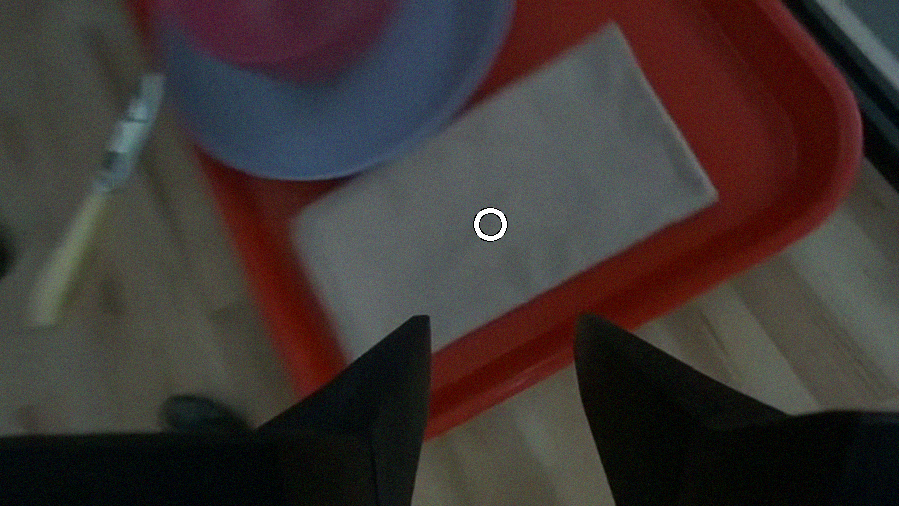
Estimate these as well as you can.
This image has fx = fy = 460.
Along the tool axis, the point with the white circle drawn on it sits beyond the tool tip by 17.4cm.
